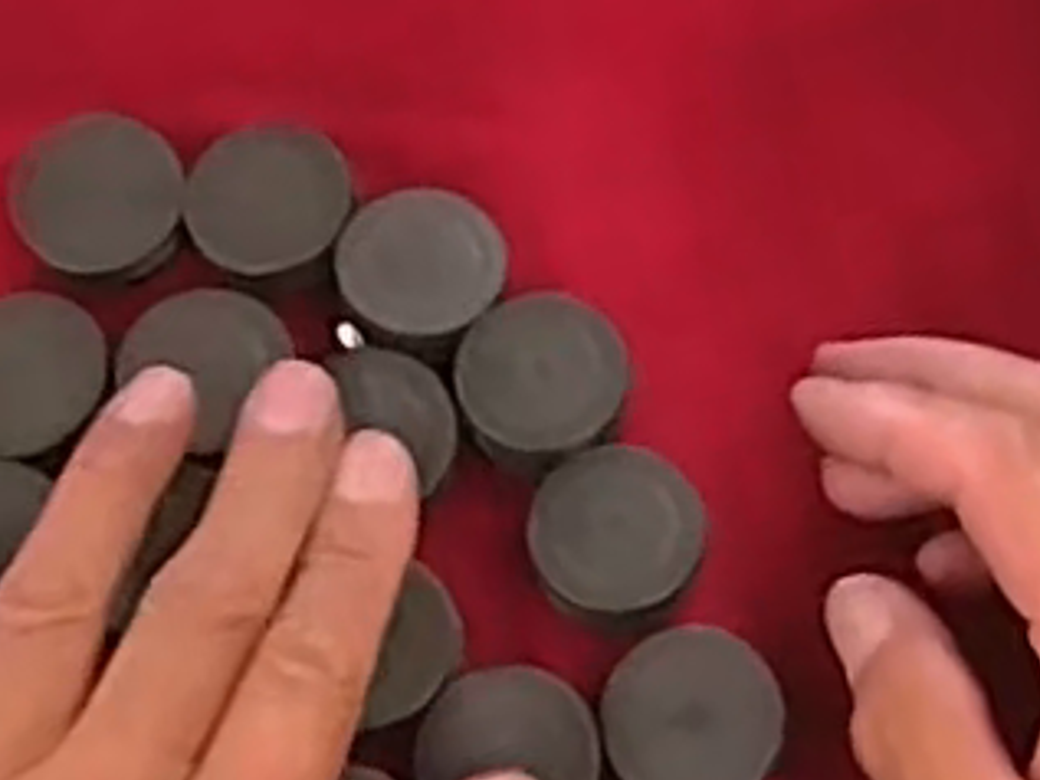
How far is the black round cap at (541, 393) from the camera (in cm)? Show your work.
Opposite edges: (538, 292), (538, 472)
Actual size ≈ 3.6 cm
Apparent size = 472 - 292 = 180 px
Focal length ≈ 1860 px
Depth = focal length * actual size / apparent size = 1860 * 3.6 / 180 = 37.2 cm
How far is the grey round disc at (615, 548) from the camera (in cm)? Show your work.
Opposite edges: (613, 444), (613, 630)
Actual size ≈ 3.6 cm
Apparent size = 630 - 444 = 186 px
Depth = focal length * actual size / apparent size = 1860 * 3.6 / 186 = 36.0 cm
